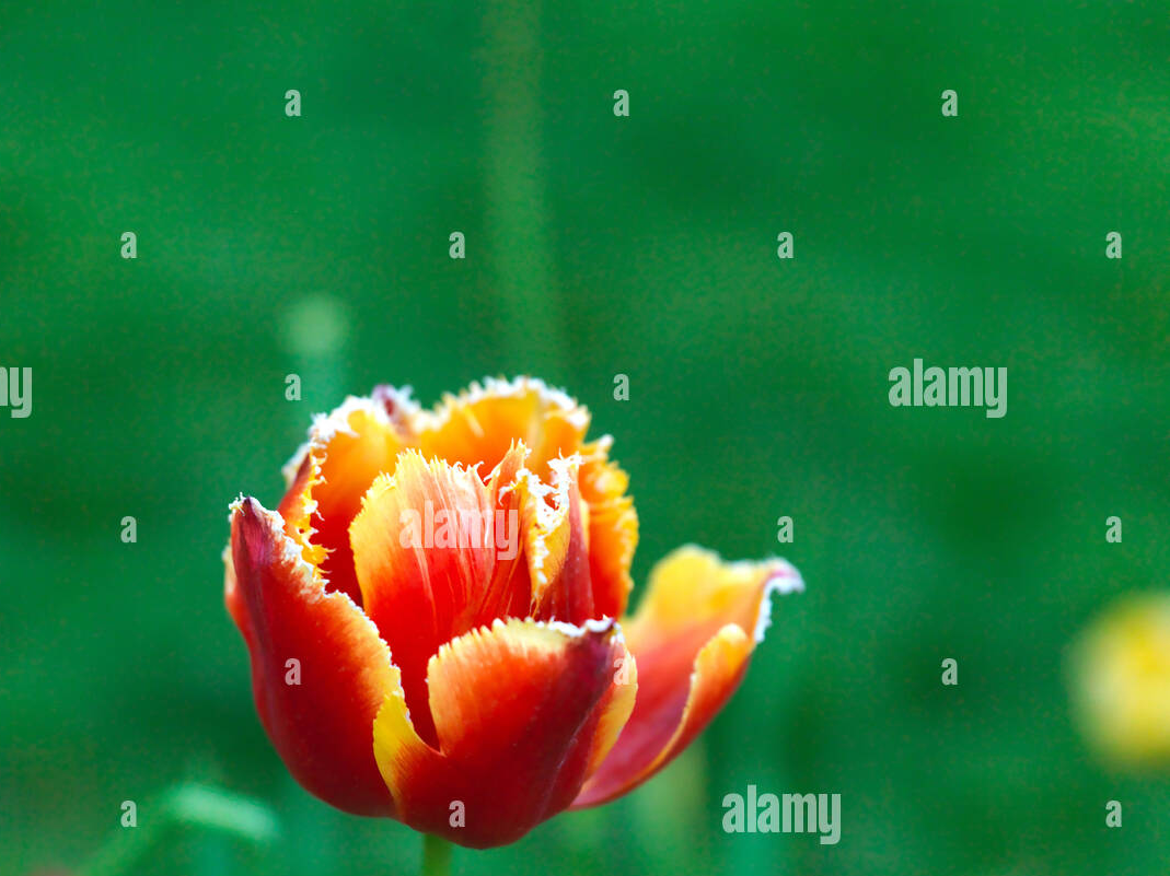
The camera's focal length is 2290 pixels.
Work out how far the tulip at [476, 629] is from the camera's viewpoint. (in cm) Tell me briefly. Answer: Looking through the camera, the tulip at [476, 629] is about 36.5 centimetres away.
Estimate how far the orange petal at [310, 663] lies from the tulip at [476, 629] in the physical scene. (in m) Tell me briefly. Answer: The estimated distance from the orange petal at [310, 663] to the tulip at [476, 629] is 0.028 metres.
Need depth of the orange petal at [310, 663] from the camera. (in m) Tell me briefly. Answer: From where the picture was taken, the orange petal at [310, 663] is about 0.357 metres away.
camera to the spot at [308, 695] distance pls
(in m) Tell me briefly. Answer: The depth of the spot at [308, 695] is 0.359 metres.
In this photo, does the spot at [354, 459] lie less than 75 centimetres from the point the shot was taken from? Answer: yes
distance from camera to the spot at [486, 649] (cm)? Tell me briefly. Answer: The spot at [486, 649] is at a depth of 35.0 centimetres.
